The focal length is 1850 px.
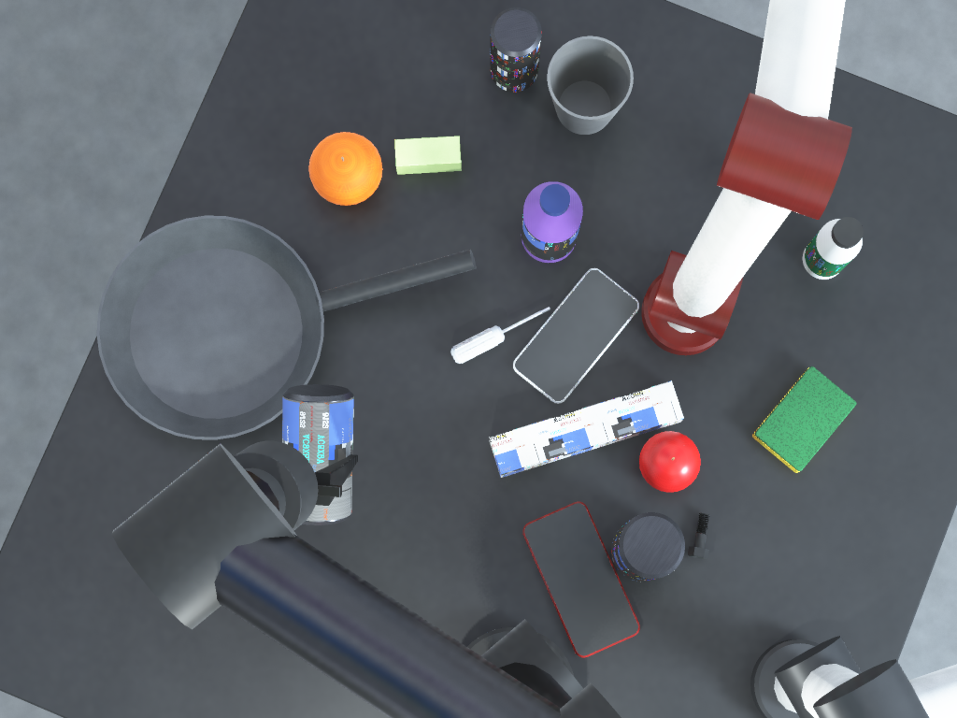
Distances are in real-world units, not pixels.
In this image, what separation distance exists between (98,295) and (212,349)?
3.236 feet

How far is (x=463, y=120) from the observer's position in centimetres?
202.5

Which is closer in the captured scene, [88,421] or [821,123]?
[821,123]

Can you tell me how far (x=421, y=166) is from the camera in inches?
78.29

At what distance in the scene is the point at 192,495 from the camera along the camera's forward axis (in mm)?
1411

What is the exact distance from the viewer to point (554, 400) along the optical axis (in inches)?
77.63

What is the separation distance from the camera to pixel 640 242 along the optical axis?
2005 mm

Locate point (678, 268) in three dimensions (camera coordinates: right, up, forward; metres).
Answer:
(0.201, 0.090, 1.854)

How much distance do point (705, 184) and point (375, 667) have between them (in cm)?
82.8

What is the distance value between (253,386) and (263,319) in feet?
0.241

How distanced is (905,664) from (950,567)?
16.5cm

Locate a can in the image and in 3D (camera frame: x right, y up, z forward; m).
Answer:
(515, 49), at (0.038, 0.318, 1.898)

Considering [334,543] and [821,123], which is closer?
[821,123]

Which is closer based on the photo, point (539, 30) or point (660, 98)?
point (539, 30)

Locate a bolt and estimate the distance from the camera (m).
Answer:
[700,538], 1.943 m

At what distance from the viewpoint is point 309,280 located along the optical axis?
1.957m

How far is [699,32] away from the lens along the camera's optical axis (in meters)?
2.039

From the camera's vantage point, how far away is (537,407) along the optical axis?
77.91 inches

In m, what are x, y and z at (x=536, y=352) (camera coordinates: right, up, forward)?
(0.063, 0.007, 1.979)
